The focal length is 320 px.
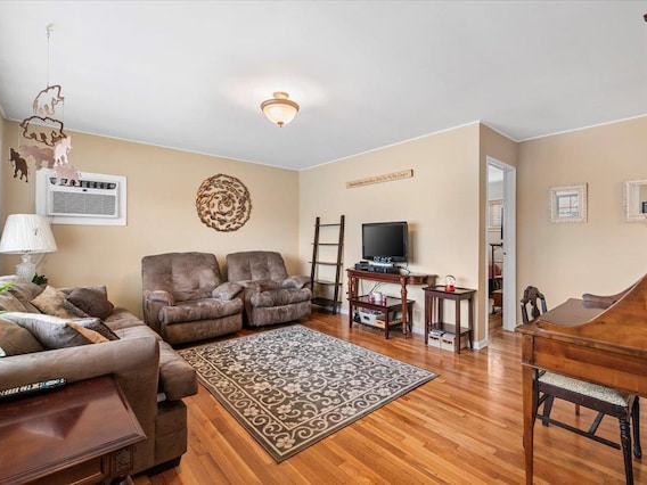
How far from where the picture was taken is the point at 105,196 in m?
4.24

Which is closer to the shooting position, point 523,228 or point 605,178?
point 605,178

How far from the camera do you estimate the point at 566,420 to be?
2123mm

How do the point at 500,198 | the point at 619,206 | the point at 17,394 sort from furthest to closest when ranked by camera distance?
the point at 500,198 → the point at 619,206 → the point at 17,394

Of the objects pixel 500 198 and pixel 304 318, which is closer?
pixel 304 318

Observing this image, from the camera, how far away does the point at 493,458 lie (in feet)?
5.86

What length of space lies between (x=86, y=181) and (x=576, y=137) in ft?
19.5

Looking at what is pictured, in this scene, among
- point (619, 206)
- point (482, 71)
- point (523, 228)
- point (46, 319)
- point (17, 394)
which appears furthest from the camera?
point (523, 228)

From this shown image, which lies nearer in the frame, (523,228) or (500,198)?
(523,228)

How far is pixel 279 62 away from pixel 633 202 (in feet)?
12.5

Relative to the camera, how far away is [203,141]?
4413mm

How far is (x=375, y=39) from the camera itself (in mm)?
2083

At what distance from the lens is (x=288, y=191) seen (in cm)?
606

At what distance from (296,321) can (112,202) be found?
2.93 meters

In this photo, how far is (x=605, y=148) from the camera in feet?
11.2

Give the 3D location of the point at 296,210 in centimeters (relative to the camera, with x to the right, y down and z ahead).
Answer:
(-50, -62, 618)

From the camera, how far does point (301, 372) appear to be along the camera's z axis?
2.95 m

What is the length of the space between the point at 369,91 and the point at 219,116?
1.65 m

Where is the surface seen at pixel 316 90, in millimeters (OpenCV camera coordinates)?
(-59, -1340, 2832)

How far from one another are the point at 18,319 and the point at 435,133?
405 cm

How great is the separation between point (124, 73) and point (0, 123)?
1952mm

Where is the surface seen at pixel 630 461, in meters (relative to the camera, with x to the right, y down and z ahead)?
(1.42, 1.01, 1.42)

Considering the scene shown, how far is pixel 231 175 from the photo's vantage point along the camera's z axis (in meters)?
5.31
